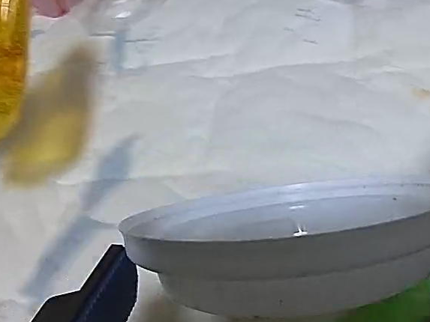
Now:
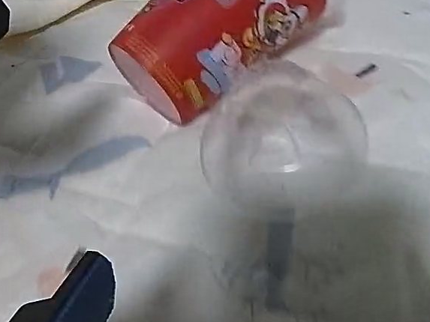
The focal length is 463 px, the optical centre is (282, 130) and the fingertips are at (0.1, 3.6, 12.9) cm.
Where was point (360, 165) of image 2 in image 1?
out of view
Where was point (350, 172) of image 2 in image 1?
out of view
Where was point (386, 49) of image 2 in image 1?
out of view
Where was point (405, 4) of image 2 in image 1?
out of view
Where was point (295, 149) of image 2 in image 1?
[131, 1]
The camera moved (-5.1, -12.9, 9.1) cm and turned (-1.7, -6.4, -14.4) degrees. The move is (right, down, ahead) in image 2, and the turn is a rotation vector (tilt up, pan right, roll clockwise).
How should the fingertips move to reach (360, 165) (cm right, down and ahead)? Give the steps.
Match in image 1: out of view, so can't triangulate
Estimated depth ≈ 20.9 cm
Right of the camera = (x - centre x) · depth / focal length = (360 - 282) · 20.9 / 463 = 3.5 cm
Down from the camera = (y - centre y) · depth / focal length = (165 - 130) · 20.9 / 463 = 1.6 cm
From the fingertips = (right, down, depth) - fingertips = (3.5, 1.6, 20.9) - (0.1, 3.6, 12.9) = (3.4, -2.0, 8.0) cm
Is that point where the fingertips would close? no
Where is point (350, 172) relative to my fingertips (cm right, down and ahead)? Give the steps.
Match in image 1: out of view, so can't triangulate
Estimated depth ≈ 20.7 cm
Right of the camera = (x - centre x) · depth / focal length = (350 - 282) · 20.7 / 463 = 3.0 cm
Down from the camera = (y - centre y) · depth / focal length = (172 - 130) · 20.7 / 463 = 1.9 cm
From the fingertips = (right, down, depth) - fingertips = (3.0, 1.9, 20.7) - (0.1, 3.6, 12.9) = (2.9, -1.7, 7.8) cm
Is that point where the fingertips would close? no
